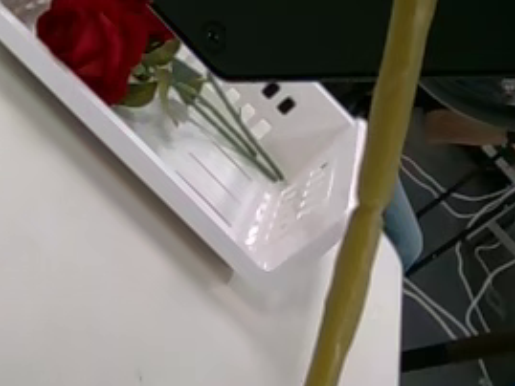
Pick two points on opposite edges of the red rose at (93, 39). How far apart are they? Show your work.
True size ≈ 7.4 cm
Opposite edges: (71, 67), (126, 0)
Size in the image = √((126 − 71)² + (67 − 0)²) = 87 px
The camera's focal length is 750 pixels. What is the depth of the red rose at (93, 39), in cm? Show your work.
Distance from the camera = focal length × true size / size in the image = 750 × 7.4 / 87 = 63.8 cm
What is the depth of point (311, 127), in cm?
84.4
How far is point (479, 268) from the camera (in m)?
3.864
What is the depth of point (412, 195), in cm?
385.6
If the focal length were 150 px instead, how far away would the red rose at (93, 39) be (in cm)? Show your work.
Distance from the camera = focal length × true size / size in the image = 150 × 7.4 / 87 = 12.8 cm
